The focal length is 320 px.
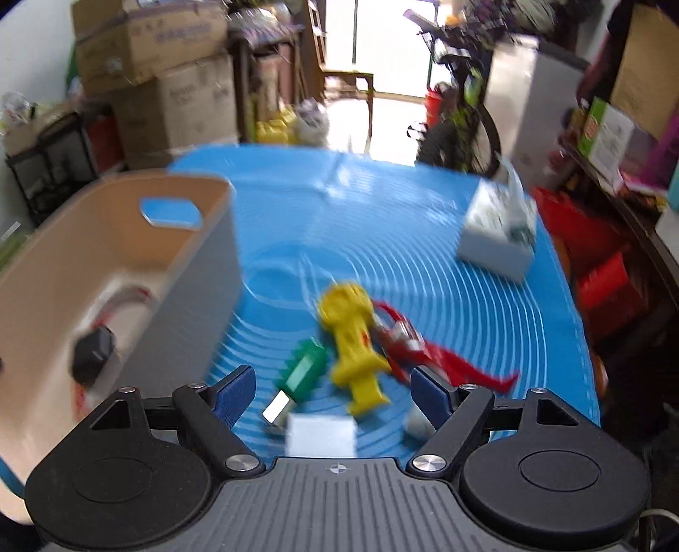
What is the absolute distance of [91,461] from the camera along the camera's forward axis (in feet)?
0.150

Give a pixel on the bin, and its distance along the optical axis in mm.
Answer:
(191, 272), 185 mm

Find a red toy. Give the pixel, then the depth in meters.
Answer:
(425, 347), 0.246 meters

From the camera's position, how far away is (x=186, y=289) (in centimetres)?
18.2

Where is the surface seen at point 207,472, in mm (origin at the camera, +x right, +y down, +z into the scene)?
(-25, 34, 51)

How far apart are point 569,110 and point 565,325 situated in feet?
3.886

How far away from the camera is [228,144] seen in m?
1.067

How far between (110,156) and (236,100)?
53.5 centimetres

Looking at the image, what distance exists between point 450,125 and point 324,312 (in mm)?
616

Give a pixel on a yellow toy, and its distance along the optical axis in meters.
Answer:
(352, 339), 0.248 meters

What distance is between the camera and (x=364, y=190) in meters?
0.450

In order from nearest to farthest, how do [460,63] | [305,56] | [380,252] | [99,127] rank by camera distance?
1. [380,252]
2. [460,63]
3. [99,127]
4. [305,56]

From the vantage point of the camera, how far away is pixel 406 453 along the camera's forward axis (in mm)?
210

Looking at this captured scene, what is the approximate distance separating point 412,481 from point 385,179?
1.587 feet

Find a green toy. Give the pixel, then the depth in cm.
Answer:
(303, 370), 23.3 cm

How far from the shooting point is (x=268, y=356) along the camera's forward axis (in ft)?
0.860

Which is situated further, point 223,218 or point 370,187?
point 370,187

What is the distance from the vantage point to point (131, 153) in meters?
0.823

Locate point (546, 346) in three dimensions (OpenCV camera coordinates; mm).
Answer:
(212, 49, 272)

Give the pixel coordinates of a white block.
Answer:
[320,435]

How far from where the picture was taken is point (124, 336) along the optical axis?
26.4 centimetres

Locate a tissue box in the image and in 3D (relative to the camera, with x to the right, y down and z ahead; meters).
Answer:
(495, 234), at (0.169, -0.070, 0.308)

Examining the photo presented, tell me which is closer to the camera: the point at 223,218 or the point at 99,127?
the point at 223,218
